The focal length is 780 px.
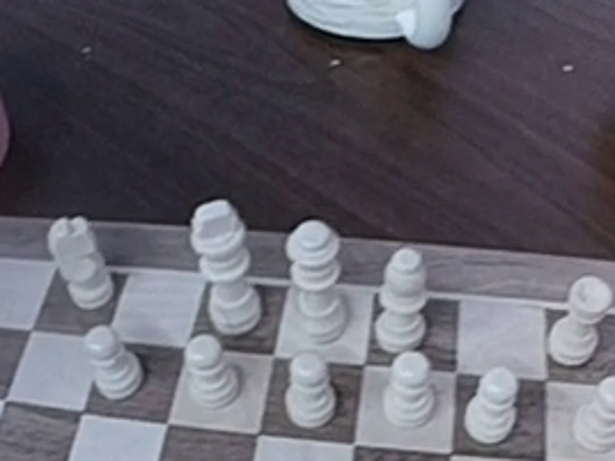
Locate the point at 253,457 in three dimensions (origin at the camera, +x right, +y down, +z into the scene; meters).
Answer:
(-0.017, 0.071, 0.236)

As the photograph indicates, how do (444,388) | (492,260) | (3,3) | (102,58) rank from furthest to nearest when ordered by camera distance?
(3,3) > (102,58) > (492,260) > (444,388)

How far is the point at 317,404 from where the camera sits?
237mm

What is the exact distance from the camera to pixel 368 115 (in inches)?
14.77

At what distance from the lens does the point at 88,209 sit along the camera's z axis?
34.6 cm

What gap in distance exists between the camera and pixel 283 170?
353 millimetres

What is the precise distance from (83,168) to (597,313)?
24.6cm

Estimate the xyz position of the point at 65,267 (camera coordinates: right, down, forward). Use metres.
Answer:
(-0.085, 0.012, 0.264)

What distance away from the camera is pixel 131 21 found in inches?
17.57

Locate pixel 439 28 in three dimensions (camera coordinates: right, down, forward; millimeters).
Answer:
(63, -98, 364)

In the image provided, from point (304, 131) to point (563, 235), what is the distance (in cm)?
13.0

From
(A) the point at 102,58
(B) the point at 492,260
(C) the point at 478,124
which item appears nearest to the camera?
(B) the point at 492,260

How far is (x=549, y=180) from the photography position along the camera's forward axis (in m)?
0.341

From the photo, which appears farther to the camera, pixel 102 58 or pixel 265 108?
pixel 102 58

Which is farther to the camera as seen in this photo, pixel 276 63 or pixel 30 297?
pixel 276 63

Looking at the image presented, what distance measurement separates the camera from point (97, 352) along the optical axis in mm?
236

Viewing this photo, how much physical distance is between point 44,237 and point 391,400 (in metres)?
0.157

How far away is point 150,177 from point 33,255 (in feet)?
0.253

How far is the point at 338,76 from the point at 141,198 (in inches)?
4.76

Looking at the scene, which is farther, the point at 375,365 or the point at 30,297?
the point at 30,297

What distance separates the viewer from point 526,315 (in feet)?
0.869

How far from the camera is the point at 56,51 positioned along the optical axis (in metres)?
0.433
